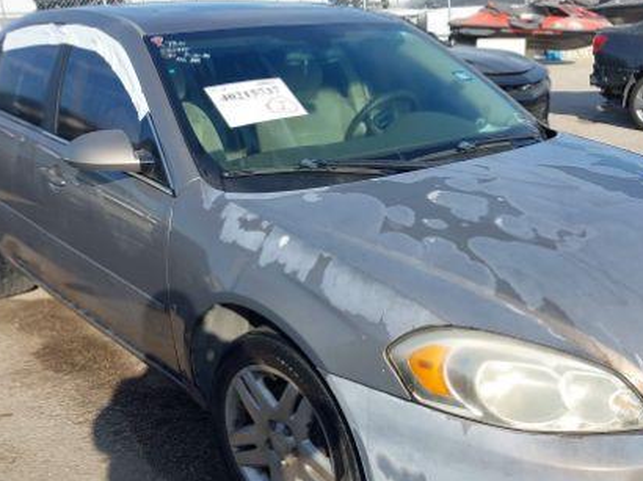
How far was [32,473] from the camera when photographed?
3.22m

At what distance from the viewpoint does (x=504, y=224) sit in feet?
8.35

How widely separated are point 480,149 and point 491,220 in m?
0.75

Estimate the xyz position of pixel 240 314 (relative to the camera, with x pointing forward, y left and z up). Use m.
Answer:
(2.66, 0.25, -0.23)

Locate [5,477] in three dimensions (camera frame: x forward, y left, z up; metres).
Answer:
(3.21, 1.18, -0.89)

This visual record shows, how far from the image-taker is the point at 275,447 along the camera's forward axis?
266 cm

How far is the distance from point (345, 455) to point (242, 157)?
3.78 ft

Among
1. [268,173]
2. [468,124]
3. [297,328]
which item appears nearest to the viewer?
[297,328]

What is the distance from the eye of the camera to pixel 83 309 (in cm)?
378

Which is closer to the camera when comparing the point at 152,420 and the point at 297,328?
the point at 297,328

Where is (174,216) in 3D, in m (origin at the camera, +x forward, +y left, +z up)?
(2.90, 0.49, 0.08)

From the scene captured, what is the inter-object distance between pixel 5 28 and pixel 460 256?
3.37 metres

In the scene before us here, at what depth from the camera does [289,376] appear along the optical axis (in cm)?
245

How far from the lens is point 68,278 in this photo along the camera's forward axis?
12.4 feet

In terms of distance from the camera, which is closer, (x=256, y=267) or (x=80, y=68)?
(x=256, y=267)

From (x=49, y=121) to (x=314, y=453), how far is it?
2.14 m

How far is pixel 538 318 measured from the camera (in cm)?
212

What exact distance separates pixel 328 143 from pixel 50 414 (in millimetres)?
1712

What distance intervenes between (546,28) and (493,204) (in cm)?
1499

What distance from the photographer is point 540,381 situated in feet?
6.72

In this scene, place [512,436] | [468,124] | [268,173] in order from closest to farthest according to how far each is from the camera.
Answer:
[512,436], [268,173], [468,124]

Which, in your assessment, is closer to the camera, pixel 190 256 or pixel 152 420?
pixel 190 256

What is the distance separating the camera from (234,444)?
2817 mm
